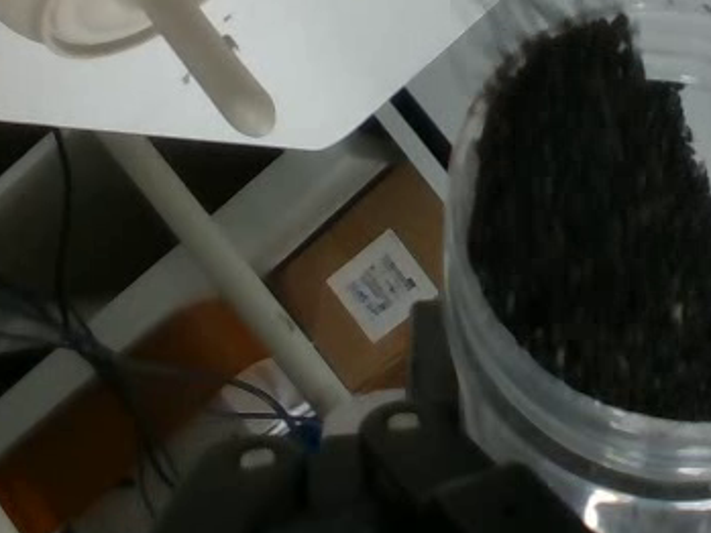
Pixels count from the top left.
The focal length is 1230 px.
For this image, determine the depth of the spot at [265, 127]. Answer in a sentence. Judging by eye, the spot at [265, 127] is 0.34 meters from the camera.
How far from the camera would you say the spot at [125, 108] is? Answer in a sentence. The spot at [125, 108] has a depth from the camera of 0.62 meters.
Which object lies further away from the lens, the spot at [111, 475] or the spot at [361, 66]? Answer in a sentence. In terms of distance to the camera, between the spot at [111, 475] and the spot at [361, 66] the larger belongs to the spot at [111, 475].
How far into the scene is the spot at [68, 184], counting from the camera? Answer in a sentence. Along the camera's viewing axis, the spot at [68, 184] is 1.43 meters out.
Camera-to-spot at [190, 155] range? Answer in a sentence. The spot at [190, 155] is at a depth of 1.49 meters.
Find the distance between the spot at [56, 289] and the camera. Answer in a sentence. The spot at [56, 289] is at a depth of 1.52 meters.
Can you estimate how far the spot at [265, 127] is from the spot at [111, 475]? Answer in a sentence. The distance of the spot at [111, 475] from the spot at [265, 127] is about 1.14 meters.
